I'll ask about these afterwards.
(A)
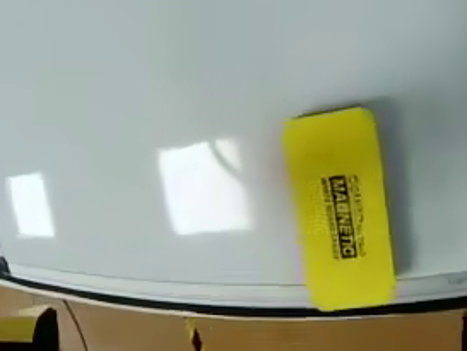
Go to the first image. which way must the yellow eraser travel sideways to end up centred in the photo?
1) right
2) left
2
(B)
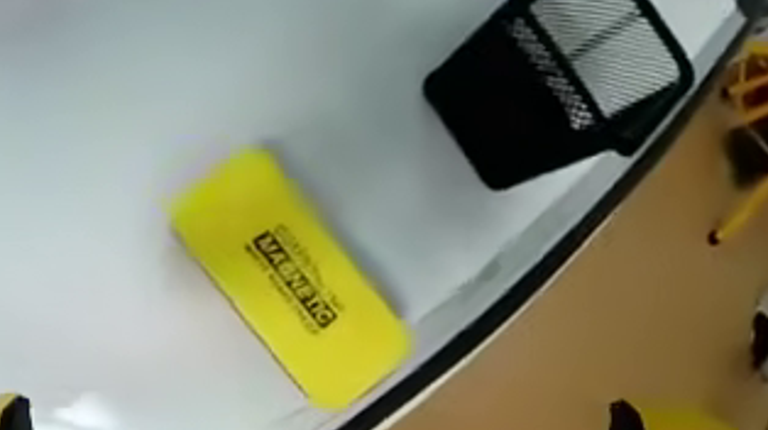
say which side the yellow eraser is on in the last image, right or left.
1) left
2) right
1
